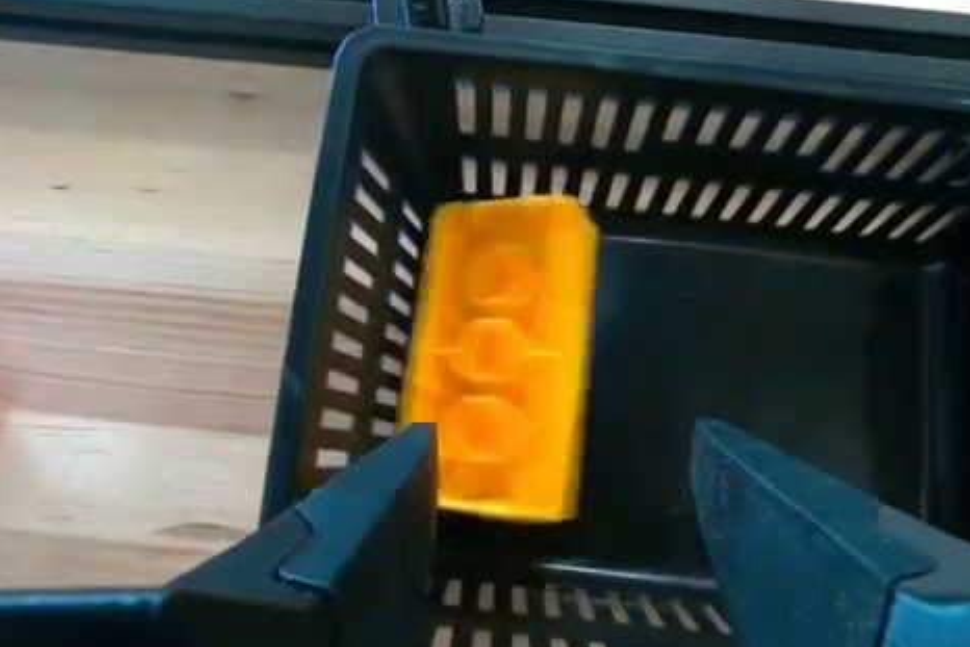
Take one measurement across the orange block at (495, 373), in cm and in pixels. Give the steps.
Real size: about 6.8 cm
Edge pixels: (483, 515), (511, 200)
Size in pixels = sqrt((511 - 483)^2 + (515 - 200)^2) = 316 px
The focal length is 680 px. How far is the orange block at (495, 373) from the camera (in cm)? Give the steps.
Distance = focal length * real size / size in pixels = 680 * 6.8 / 316 = 14.6 cm
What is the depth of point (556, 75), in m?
0.122
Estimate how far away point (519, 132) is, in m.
0.138
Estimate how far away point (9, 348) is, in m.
0.168
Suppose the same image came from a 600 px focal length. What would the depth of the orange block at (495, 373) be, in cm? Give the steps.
Distance = focal length * real size / size in pixels = 600 * 6.8 / 316 = 12.9 cm
